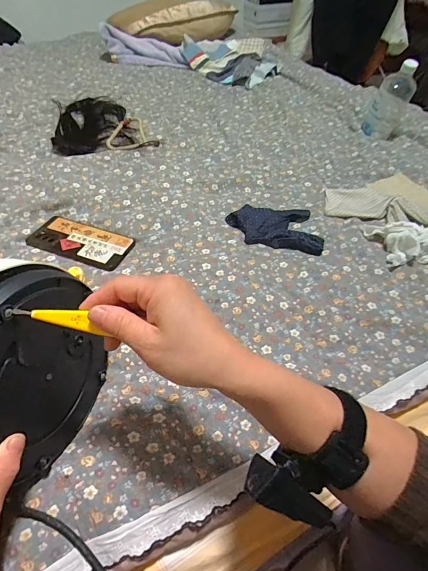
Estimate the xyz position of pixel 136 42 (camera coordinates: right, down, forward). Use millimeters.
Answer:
(-264, -821, 1129)

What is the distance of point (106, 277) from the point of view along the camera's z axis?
0.500 m

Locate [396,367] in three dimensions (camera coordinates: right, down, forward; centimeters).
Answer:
(24.2, 10.9, 44.1)

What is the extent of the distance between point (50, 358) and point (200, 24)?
4.537 feet

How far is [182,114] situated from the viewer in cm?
89.3

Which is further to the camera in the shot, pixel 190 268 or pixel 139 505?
pixel 190 268

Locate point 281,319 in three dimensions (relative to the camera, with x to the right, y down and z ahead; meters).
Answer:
(0.095, 0.047, 0.465)

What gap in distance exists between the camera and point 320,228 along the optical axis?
58.6cm

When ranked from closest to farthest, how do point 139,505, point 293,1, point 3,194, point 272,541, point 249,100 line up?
1. point 139,505
2. point 272,541
3. point 3,194
4. point 249,100
5. point 293,1

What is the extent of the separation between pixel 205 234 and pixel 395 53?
66.83 inches

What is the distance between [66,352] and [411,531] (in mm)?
330

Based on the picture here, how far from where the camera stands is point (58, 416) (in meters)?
0.339

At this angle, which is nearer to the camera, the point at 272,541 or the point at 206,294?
the point at 272,541

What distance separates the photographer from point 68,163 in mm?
662

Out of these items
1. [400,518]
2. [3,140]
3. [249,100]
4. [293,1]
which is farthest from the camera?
[293,1]

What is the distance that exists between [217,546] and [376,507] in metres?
0.186

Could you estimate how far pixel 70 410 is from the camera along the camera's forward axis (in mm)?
357

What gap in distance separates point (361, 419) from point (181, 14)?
4.936ft

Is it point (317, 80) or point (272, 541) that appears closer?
point (272, 541)

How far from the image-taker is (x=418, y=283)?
50.3cm

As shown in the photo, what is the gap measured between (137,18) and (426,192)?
1.247m

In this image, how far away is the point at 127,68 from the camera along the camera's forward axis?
1126mm

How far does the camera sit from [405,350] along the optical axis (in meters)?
0.457
